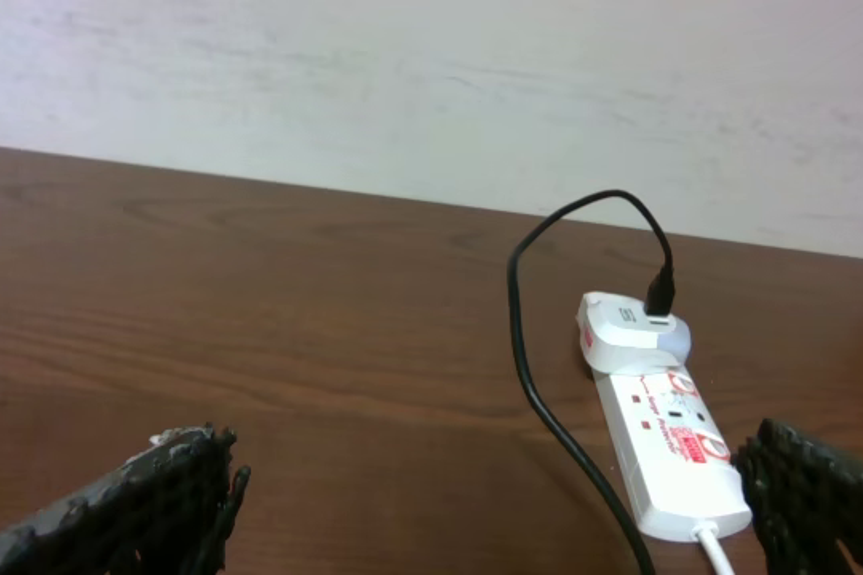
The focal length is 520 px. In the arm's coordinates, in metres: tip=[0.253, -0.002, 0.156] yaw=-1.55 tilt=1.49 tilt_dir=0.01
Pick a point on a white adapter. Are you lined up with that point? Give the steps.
White adapter: at (628, 329)
Spot straight below the gripper: below the picture
Offset right in the picture ≈ 0.111 m
Offset up in the picture ≈ 0.216 m
Picture right, in the arm's axes = (cos(yaw), sin(yaw)) = (cos(-1.55), sin(-1.55)) = (0.021, -1.000)
Picture up, in the arm's axes = (-sin(yaw), cos(yaw)) = (1.000, 0.021)
Move = offset right * picture right + offset up * picture up = 0.111 * (0.021, -1.000) + 0.216 * (1.000, 0.021) = (0.218, -0.106) m
New position = tip + move = (0.253, -0.002) + (0.218, -0.106) = (0.471, -0.108) m
Distance to move = sqrt(0.218^2 + (-0.106)^2) = 0.242 m
Lined up (within 0.02 m)? 0.242 >= 0.02, so no
